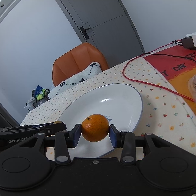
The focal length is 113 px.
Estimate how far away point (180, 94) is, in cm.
18.3
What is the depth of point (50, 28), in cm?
148.6
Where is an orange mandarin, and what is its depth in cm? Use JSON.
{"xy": [95, 127], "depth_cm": 13.0}
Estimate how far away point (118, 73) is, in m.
0.412
